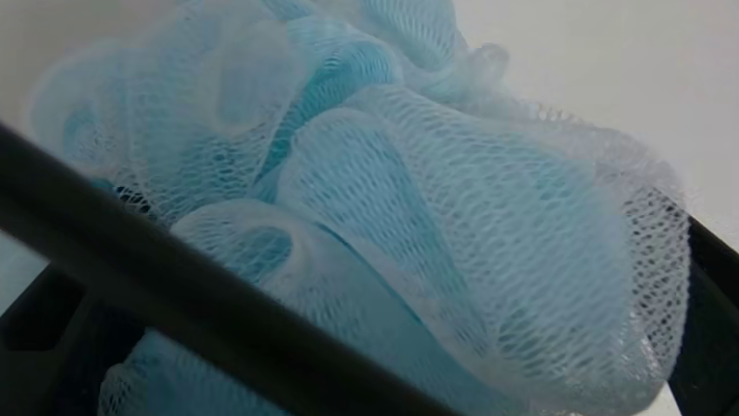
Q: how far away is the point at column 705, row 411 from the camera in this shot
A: approx. 90 millimetres
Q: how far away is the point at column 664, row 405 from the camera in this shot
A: approx. 167 millimetres
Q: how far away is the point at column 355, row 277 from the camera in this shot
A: approx. 75 millimetres
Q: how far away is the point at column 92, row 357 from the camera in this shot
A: approx. 75 millimetres
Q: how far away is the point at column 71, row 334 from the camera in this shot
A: approx. 73 millimetres
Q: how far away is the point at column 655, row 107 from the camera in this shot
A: approx. 167 millimetres
